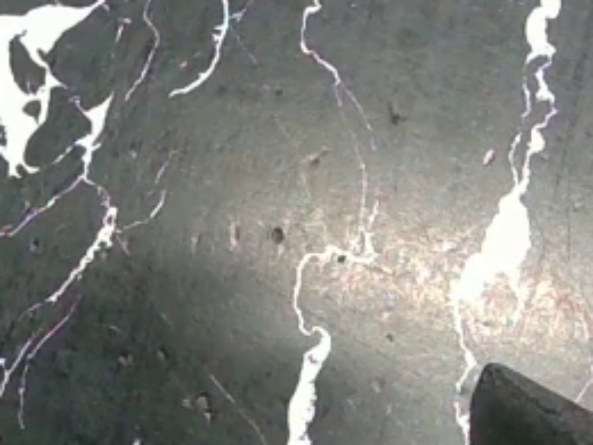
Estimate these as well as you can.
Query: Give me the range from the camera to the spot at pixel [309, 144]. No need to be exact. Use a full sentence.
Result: In this image, the depth of the spot at pixel [309, 144] is roughly 9 in.
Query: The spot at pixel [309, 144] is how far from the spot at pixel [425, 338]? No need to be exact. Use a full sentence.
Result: distance from the spot at pixel [425, 338] to the spot at pixel [309, 144] is roughly 2 in
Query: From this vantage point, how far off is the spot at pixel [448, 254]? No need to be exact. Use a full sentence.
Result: The scene depth at the spot at pixel [448, 254] is 9 in.
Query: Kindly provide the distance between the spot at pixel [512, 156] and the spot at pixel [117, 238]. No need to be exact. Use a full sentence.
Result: The Euclidean distance from the spot at pixel [512, 156] to the spot at pixel [117, 238] measures 4 in.
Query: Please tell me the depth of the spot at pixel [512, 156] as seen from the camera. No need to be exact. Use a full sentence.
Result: The depth of the spot at pixel [512, 156] is 9 in.
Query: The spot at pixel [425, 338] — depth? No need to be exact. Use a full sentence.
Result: In this image, the depth of the spot at pixel [425, 338] is roughly 9 in.
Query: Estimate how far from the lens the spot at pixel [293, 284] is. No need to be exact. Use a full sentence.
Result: Looking through the camera, the spot at pixel [293, 284] is about 8 in away.
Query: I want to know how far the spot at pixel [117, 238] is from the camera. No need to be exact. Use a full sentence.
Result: The range from the camera to the spot at pixel [117, 238] is 8 in.
